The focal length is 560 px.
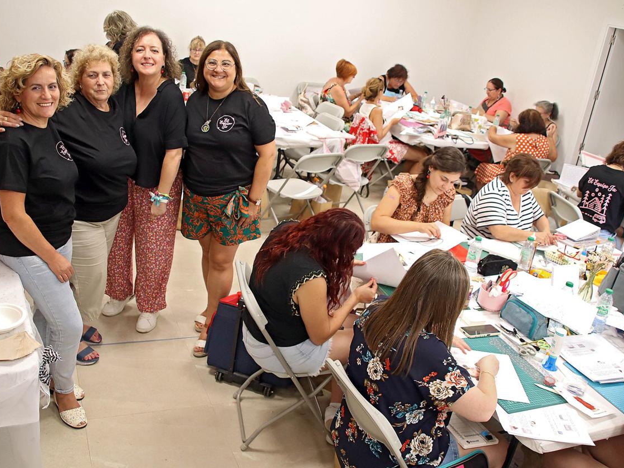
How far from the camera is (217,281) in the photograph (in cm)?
336

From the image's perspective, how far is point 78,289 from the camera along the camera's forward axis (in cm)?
283

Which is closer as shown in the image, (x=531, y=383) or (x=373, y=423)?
(x=373, y=423)

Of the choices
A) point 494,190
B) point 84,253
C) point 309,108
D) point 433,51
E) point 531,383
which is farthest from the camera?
point 433,51

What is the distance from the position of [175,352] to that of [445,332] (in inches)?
71.3

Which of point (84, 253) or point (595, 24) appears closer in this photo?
point (84, 253)

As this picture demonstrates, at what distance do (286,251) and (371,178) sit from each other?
470 cm

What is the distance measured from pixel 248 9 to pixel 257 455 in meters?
6.29

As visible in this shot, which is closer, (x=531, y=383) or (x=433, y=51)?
(x=531, y=383)

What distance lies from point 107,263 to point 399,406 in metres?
1.84

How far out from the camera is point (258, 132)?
9.87 ft

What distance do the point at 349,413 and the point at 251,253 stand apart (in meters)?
2.59

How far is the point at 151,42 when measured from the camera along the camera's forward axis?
280cm

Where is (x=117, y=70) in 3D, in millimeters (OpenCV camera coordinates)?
(-920, -775, 2683)

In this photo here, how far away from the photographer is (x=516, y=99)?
8.03 metres

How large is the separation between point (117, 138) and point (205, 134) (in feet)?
1.55

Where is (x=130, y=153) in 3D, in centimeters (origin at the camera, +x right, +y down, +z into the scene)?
(-88, -39, 274)

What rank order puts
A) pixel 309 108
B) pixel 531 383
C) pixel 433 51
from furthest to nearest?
pixel 433 51 → pixel 309 108 → pixel 531 383

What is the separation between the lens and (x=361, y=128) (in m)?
5.71

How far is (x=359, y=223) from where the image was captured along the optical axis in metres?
2.28

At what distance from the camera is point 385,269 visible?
9.11 ft

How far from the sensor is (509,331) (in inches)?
104

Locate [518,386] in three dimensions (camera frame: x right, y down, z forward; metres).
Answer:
(0.83, 0.62, 2.27)
